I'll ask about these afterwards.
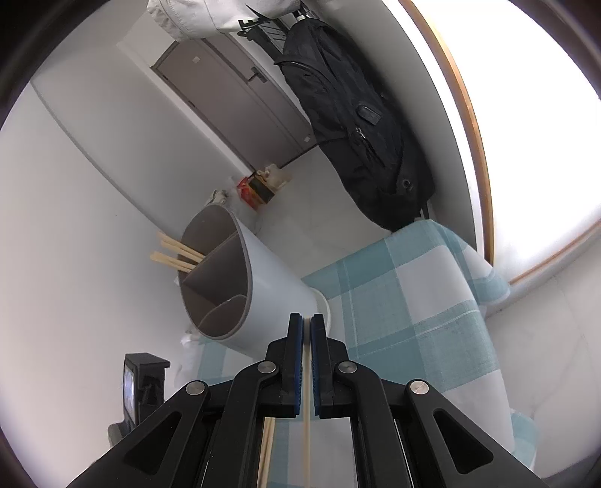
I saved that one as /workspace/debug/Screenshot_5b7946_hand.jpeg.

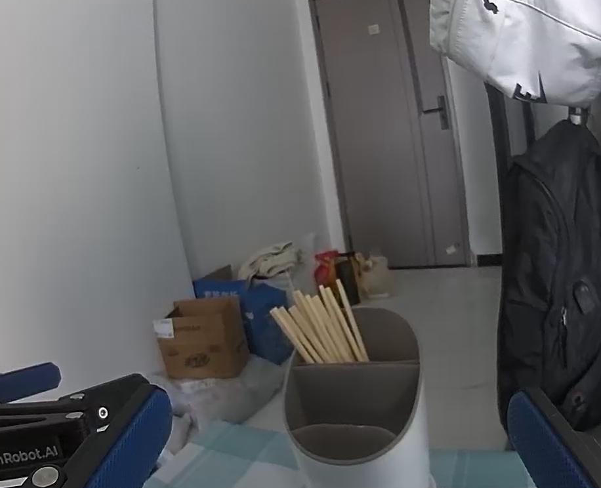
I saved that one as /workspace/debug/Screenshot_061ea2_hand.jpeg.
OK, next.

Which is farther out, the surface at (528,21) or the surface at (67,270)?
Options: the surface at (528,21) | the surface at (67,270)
the surface at (67,270)
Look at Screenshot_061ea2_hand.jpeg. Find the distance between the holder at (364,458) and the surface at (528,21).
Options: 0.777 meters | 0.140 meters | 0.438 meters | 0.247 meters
0.438 meters
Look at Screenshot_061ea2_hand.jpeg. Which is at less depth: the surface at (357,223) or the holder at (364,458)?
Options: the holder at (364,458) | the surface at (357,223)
the holder at (364,458)
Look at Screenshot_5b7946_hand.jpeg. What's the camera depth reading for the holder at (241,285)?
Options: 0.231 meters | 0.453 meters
0.231 meters
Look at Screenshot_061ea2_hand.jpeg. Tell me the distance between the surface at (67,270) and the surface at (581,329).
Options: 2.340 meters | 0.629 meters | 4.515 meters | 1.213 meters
1.213 meters
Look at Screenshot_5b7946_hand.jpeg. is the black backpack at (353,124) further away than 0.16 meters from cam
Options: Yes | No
Yes
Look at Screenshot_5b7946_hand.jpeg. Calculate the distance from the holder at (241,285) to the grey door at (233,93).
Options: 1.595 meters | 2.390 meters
2.390 meters
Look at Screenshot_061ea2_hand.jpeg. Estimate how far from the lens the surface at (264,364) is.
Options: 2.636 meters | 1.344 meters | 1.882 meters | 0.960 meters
1.344 meters
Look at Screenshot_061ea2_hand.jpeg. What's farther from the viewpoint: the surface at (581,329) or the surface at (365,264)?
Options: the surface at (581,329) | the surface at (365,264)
the surface at (365,264)
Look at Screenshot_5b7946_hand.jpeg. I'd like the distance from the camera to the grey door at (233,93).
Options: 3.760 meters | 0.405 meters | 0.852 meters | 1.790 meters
1.790 meters
